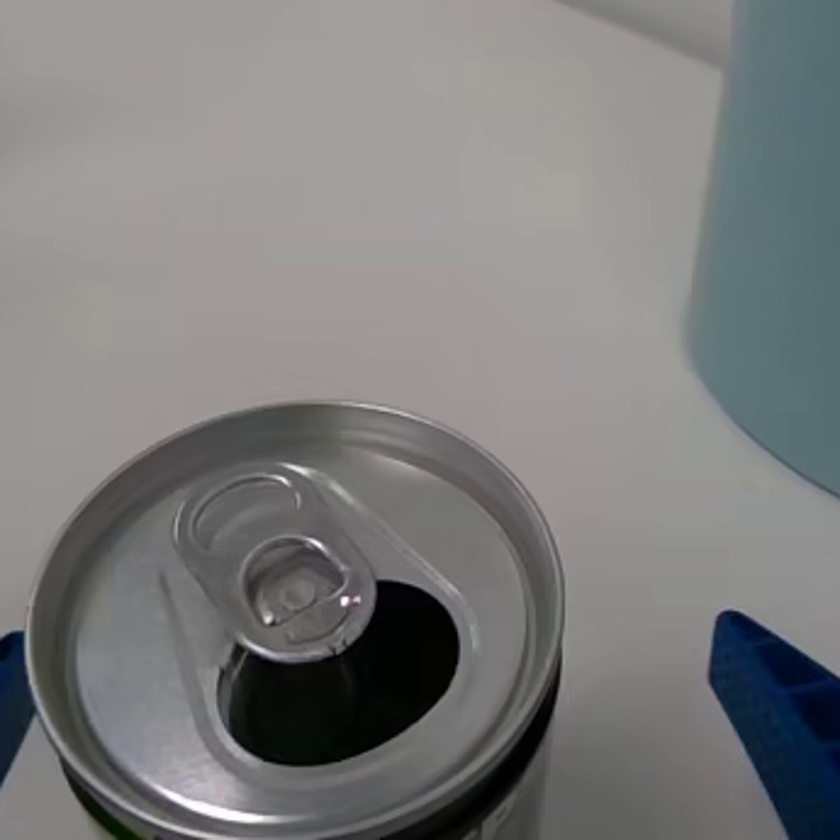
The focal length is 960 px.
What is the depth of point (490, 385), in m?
0.27
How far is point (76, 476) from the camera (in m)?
0.26
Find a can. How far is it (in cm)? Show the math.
Pixel: (305, 738)
Edge pixels: (48, 734), (538, 802)
Span in pixels = √((538 − 48)² + (802 − 734)²) = 495 px
Real span ≈ 4.8 cm
Depth = focal length × real span ÷ span in pixels = 960 × 4.8 ÷ 495 = 9.3 cm
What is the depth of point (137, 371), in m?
0.29
